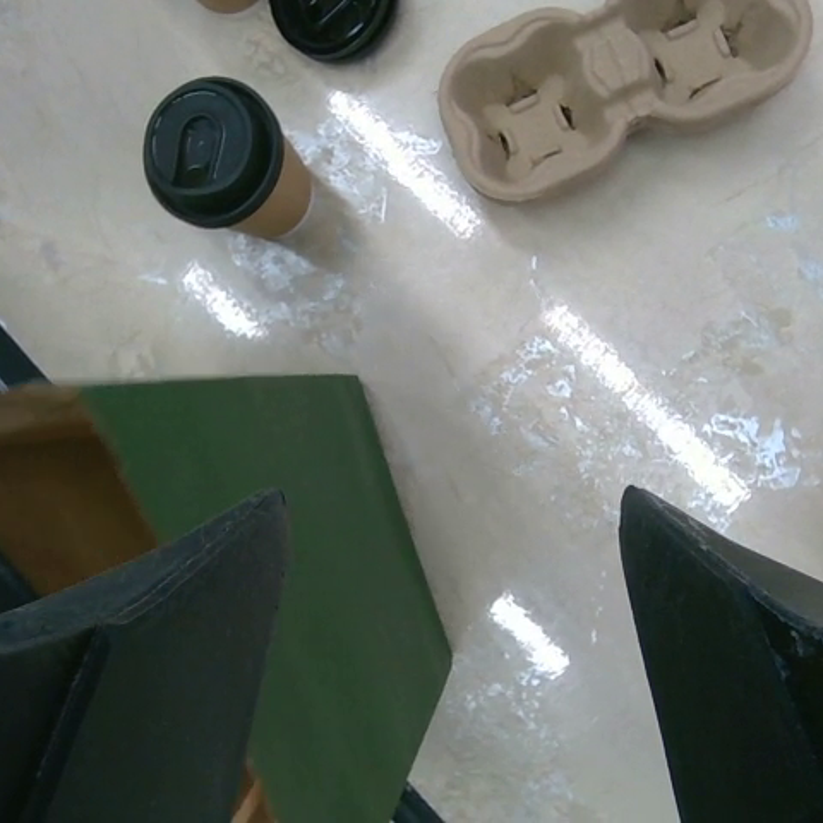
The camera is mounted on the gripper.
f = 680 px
Prompt: Give me the width of the black lid at (215, 146), please. I need it in centimeters. Roughly is fine. Answer in JSON.
Response: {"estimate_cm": 8}

Prompt: Range to the black lid at (215, 146), in centimeters? Roughly is fine. Answer in JSON.
Response: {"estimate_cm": 39}

